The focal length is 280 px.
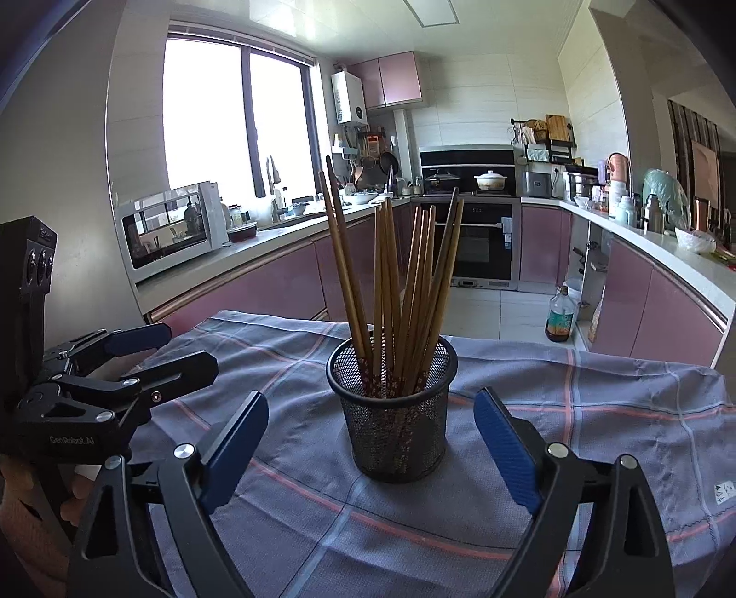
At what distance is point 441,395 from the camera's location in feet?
0.571

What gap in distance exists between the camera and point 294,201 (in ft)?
6.599

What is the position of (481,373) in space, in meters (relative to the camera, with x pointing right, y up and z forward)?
(0.122, -0.061, 0.290)

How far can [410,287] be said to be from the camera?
8.63 inches

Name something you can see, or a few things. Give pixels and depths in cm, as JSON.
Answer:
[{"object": "table", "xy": [598, 414], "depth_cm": 19.4}, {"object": "microwave", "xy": [169, 229], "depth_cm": 68.8}, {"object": "cup", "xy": [393, 414], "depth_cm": 16.0}]

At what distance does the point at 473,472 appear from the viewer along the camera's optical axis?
0.192 meters

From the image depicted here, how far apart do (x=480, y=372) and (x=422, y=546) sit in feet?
0.643

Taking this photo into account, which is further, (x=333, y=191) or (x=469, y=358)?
(x=469, y=358)

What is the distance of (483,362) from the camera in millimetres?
304

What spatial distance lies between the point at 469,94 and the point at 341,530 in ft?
9.957

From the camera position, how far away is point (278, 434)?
0.831 feet

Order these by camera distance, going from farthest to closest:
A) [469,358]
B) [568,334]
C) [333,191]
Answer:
[568,334], [469,358], [333,191]

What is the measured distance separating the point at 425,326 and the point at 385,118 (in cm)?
295.0

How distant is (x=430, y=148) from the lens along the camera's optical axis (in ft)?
7.484

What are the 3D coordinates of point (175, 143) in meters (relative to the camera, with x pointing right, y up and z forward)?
(-1.001, 0.903, 0.985)

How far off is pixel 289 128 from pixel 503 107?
6.323 feet

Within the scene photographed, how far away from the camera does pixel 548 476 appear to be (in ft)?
0.190

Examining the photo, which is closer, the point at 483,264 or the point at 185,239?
the point at 185,239
